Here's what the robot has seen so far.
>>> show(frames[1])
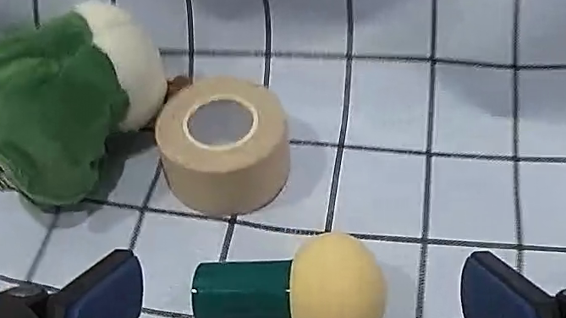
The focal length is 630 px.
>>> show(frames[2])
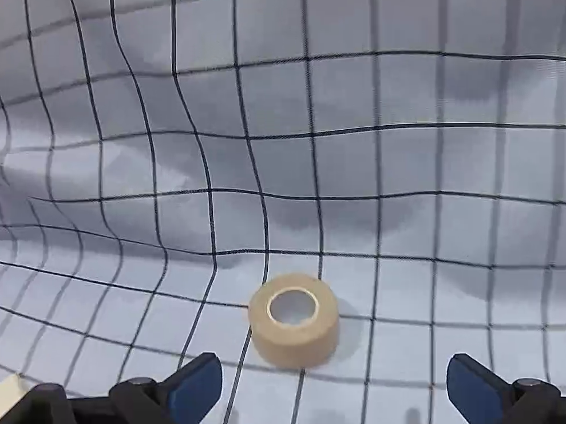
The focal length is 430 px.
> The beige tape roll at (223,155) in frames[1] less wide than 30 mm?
no
